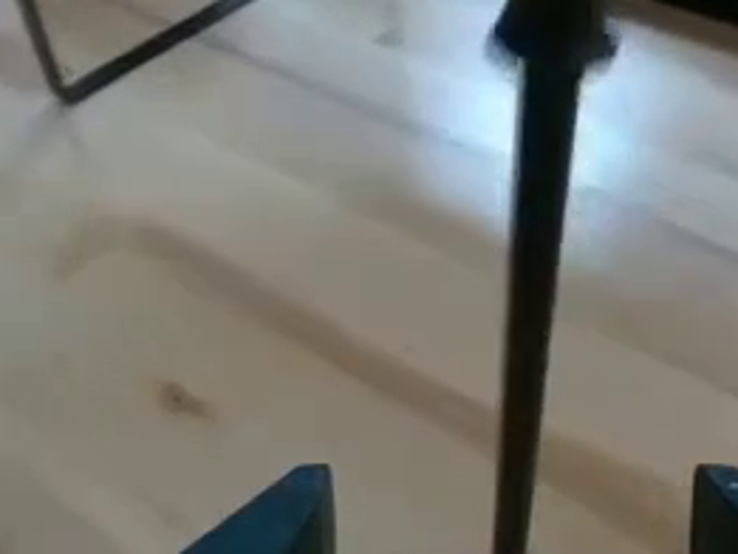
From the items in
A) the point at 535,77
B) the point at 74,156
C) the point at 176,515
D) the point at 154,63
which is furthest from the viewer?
the point at 154,63

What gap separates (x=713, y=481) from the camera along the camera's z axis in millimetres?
95

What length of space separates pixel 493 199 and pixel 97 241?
0.443ft

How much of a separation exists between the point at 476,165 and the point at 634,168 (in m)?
0.057

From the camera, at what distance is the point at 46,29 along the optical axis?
42.8cm

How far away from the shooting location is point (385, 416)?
0.254 metres

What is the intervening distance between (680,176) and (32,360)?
0.223m

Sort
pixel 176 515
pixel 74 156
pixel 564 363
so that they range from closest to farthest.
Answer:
1. pixel 176 515
2. pixel 564 363
3. pixel 74 156

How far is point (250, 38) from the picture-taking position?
41.2cm

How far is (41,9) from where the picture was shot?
1.447 feet

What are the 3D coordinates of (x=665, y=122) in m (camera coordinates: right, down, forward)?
(0.112, -0.058, 0.344)

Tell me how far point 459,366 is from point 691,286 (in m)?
0.080

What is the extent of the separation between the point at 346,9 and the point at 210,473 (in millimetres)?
249

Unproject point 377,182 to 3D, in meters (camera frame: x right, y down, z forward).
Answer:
(0.004, -0.033, 0.331)

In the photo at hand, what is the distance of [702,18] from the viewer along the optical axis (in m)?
0.398

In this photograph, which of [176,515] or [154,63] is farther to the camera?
[154,63]

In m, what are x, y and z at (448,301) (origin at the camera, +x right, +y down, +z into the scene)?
(0.025, 0.008, 0.285)

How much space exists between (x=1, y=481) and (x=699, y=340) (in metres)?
0.200

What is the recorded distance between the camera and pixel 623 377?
0.257 metres

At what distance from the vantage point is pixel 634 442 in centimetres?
24.0

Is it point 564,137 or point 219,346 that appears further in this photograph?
point 219,346

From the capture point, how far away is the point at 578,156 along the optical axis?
334mm
